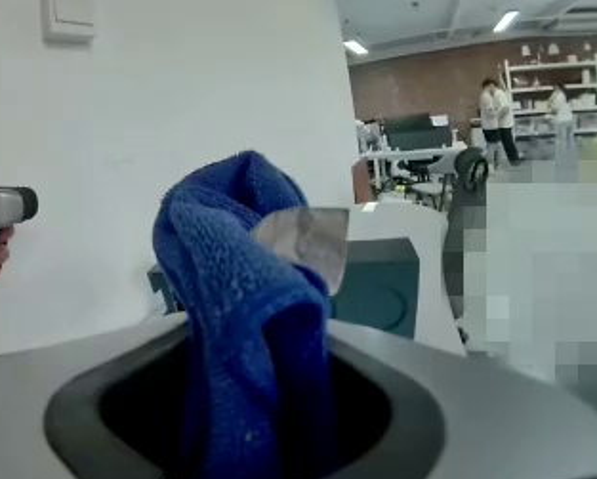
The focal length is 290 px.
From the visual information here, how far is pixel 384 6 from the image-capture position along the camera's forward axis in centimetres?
316.2

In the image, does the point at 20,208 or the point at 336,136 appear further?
the point at 336,136

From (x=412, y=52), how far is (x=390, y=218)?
5.174 metres

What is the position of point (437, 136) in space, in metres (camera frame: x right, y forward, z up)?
(1.766, 3.336, 1.204)

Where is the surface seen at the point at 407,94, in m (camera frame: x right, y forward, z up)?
(2.083, 4.803, 2.561)

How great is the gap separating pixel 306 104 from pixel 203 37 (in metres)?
0.682

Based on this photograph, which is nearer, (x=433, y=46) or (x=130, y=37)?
(x=130, y=37)

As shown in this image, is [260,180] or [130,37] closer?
[260,180]

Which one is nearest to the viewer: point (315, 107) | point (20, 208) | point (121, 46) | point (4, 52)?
point (20, 208)

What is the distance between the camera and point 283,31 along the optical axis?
0.990 m

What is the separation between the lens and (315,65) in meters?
1.314

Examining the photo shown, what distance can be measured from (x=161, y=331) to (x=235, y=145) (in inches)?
29.48

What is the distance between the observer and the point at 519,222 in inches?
108.63

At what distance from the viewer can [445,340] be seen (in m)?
0.425

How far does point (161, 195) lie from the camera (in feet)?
1.811

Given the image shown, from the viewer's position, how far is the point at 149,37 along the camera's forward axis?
0.456 m

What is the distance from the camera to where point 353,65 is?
4.972m

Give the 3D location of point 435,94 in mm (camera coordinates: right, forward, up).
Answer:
(2556, 4616, 2469)

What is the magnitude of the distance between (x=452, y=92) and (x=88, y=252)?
5.716 m

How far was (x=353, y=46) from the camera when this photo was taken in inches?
168.61

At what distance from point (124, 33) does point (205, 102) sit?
0.861 ft

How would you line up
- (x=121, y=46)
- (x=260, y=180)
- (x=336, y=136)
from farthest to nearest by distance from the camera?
(x=336, y=136)
(x=121, y=46)
(x=260, y=180)

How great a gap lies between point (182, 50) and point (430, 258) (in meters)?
0.749
